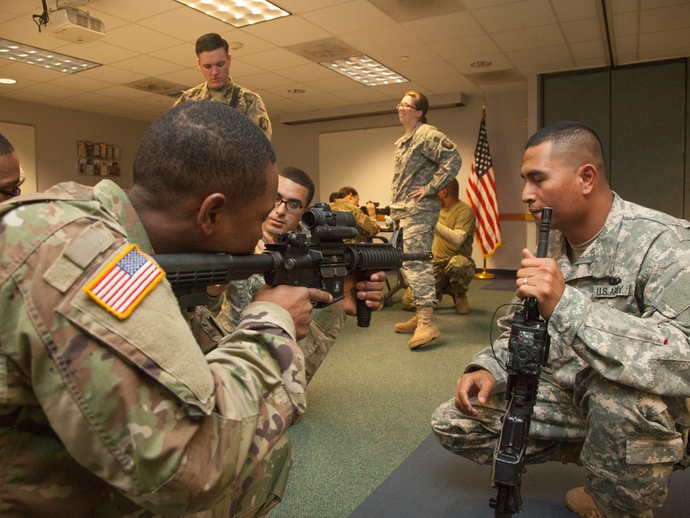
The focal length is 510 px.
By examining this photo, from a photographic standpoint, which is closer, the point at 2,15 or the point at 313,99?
the point at 2,15

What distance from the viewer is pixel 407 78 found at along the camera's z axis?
23.8 feet

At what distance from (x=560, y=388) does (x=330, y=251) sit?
95cm

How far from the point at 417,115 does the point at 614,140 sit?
149 inches

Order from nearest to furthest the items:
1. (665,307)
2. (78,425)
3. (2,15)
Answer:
1. (78,425)
2. (665,307)
3. (2,15)

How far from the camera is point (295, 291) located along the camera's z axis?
110 cm

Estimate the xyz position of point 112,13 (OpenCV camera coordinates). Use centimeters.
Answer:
(-215, -226, 474)

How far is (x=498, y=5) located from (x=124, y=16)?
11.4 feet

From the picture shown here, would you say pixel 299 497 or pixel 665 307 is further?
pixel 299 497

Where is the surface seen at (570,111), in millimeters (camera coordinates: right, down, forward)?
(3049, -1998, 6899)

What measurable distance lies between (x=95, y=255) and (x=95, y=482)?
41cm

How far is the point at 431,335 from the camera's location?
394cm

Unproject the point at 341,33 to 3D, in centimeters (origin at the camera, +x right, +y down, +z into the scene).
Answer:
(-3, -237, 537)

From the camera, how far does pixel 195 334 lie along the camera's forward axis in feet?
4.06

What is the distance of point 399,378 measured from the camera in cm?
322

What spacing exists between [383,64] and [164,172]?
6.16 m

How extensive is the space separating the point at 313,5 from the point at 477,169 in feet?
13.8

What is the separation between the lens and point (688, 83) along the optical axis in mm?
6195

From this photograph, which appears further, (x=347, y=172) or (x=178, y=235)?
(x=347, y=172)

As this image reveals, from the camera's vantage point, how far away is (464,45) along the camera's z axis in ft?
19.0

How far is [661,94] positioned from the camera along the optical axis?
6.34 m

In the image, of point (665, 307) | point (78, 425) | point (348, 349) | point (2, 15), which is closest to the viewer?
point (78, 425)

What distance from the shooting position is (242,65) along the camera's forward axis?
647 cm
